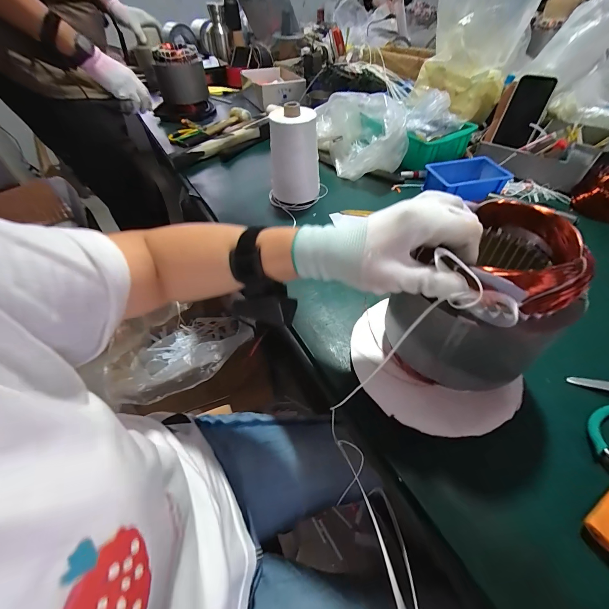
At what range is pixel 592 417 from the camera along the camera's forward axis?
31.1 centimetres

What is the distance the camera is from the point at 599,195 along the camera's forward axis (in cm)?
57.6

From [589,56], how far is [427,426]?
33.91 inches

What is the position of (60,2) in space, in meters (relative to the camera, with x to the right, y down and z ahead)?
(-0.608, -0.752, 0.721)

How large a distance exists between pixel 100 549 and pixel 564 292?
0.35 metres

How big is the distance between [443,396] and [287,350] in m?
0.64

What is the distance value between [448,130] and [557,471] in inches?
26.73

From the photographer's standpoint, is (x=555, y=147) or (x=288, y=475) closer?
(x=288, y=475)

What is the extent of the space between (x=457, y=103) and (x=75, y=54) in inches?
36.53

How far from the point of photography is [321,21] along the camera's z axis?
2.05 m

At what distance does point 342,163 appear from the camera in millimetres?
684

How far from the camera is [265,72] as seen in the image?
1076 millimetres

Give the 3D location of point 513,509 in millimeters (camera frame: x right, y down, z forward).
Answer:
(191, 187, 264)

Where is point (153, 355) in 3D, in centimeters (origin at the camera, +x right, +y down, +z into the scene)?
(-46.7, 15.7, 89.4)

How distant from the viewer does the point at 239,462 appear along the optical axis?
17.28 inches

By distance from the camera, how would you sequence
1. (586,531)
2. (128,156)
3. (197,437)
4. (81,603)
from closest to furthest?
(81,603) < (586,531) < (197,437) < (128,156)

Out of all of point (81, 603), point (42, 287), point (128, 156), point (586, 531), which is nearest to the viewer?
point (81, 603)

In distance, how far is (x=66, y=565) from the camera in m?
0.15

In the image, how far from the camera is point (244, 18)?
1.27 meters

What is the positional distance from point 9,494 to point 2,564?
0.03 metres

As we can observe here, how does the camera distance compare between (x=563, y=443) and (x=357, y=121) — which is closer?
(x=563, y=443)

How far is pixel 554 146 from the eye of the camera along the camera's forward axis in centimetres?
60.7

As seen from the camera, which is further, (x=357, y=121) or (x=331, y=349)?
(x=357, y=121)
